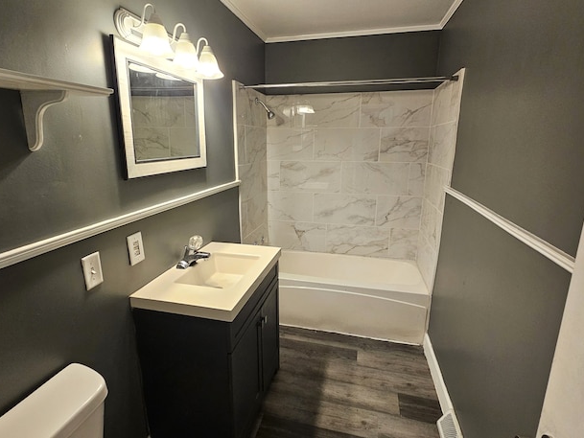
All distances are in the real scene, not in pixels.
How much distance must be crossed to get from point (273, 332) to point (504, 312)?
48.6 inches

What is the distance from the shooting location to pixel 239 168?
245cm

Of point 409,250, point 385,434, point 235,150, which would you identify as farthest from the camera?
point 409,250

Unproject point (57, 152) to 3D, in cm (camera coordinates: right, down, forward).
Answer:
(-78, -22, 105)

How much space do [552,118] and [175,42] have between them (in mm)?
1604

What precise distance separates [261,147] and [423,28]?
1.68 m

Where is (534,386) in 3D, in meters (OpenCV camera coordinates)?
(0.77, 0.53, 0.99)

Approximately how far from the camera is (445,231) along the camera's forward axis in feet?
6.97

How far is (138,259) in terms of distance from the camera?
143cm

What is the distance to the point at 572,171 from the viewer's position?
2.82 ft

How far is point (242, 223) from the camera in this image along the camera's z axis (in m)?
2.57

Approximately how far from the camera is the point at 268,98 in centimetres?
305

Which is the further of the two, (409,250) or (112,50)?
(409,250)

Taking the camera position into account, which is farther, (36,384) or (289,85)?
(289,85)

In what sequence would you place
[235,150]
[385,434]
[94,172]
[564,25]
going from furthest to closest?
[235,150] → [385,434] → [94,172] → [564,25]

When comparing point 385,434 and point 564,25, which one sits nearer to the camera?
point 564,25

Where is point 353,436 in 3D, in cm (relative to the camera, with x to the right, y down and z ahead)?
(33, 118, 171)

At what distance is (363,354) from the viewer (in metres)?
2.37

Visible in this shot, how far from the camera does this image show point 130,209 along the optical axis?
1381mm

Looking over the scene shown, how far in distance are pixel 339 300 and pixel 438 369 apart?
32.2 inches

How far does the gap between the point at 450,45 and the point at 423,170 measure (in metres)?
1.01

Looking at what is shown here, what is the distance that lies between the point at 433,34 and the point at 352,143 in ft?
3.55

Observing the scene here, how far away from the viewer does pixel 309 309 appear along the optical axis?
263cm
